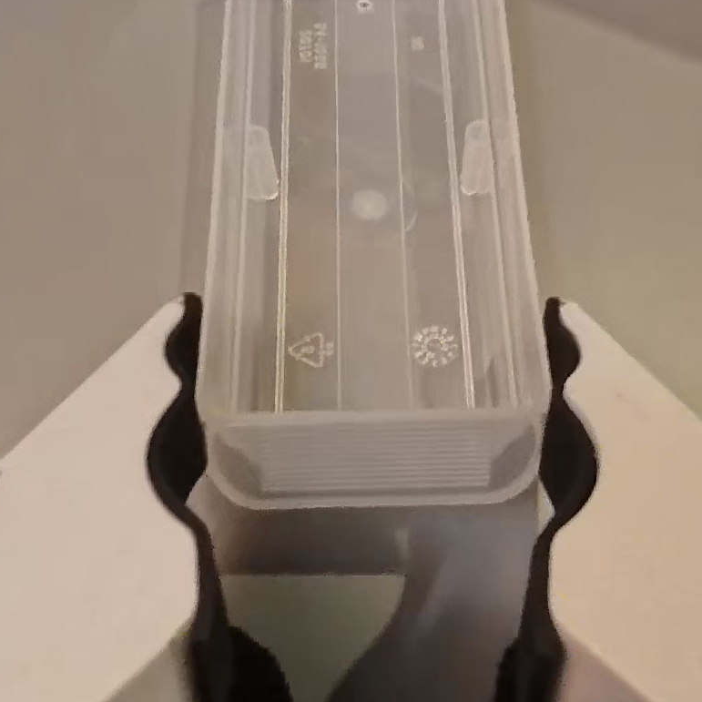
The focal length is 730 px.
Seen from the camera, the spot at pixel (578, 534) lies at a depth of 7.9 cm.
As the crow flies, the spot at pixel (237, 628) to the spot at pixel (198, 577) is 7.1 cm.
Between the spot at pixel (189, 567) and the spot at pixel (398, 355), the distance is 9.0 cm.
The spot at pixel (398, 355) is at a depth of 16.0 cm.
Looking through the camera, the spot at pixel (198, 577) is about 7.6 cm away.
